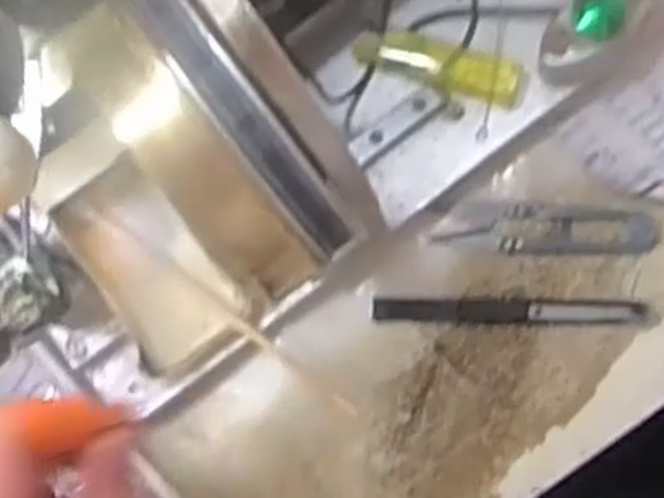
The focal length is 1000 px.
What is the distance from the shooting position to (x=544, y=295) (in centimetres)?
45.7

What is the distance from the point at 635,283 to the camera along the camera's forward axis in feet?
1.480

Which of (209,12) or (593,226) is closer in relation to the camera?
(209,12)

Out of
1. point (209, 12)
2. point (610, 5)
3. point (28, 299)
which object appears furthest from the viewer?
point (610, 5)

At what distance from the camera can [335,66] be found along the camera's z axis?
468mm

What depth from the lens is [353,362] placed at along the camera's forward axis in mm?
467

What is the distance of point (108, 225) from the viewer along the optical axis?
472mm

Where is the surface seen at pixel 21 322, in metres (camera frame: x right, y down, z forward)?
(-0.106, 0.025, 0.350)

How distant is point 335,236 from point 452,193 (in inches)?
5.90

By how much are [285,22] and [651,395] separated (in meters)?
0.241

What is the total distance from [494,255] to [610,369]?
0.242 ft

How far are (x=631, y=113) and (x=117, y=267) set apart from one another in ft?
0.814

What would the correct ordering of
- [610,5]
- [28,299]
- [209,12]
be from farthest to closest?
[610,5] > [28,299] > [209,12]

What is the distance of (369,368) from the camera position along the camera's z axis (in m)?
0.464

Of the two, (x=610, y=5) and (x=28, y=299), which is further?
(x=610, y=5)

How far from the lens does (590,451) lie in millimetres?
445

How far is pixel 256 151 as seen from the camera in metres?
0.292

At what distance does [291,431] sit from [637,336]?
0.541ft

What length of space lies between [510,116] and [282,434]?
0.180 m

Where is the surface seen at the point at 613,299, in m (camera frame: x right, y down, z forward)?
(0.128, 0.023, 0.452)

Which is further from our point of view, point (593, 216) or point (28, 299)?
point (593, 216)

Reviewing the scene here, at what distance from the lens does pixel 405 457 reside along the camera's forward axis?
0.456m

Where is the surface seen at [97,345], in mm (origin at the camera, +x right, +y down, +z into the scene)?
(-107, 44, 462)
